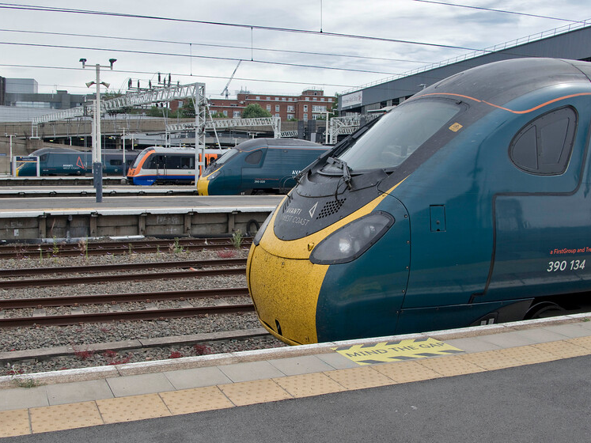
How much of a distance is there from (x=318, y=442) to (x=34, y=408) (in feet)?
5.84

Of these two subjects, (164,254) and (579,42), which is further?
(579,42)

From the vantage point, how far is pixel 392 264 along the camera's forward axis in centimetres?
501

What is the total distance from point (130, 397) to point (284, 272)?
1940 mm

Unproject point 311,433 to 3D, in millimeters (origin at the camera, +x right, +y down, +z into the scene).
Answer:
(94, 1260, 3429)

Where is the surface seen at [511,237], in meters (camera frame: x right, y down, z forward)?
(2.03, 0.15, 5.41)

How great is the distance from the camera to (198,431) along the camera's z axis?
11.1 ft

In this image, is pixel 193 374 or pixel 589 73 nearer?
pixel 193 374

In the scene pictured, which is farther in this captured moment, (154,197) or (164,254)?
(154,197)

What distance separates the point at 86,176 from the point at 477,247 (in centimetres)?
4677

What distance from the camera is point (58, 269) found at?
37.7 feet

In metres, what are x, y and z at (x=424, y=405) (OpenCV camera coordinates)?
(0.86, 1.22, 3.82)

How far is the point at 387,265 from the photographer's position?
5001 millimetres

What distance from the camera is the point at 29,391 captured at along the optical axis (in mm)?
3848

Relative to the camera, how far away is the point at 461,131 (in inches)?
212

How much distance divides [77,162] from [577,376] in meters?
49.8

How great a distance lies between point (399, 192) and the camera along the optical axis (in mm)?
5153

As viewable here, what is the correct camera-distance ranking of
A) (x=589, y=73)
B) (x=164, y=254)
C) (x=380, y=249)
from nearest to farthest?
(x=380, y=249), (x=589, y=73), (x=164, y=254)

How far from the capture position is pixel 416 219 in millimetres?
5090

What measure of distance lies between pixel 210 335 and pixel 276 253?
2653 millimetres

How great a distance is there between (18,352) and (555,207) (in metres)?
6.19

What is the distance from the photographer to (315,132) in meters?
56.6

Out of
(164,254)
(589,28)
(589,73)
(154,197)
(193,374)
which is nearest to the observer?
(193,374)
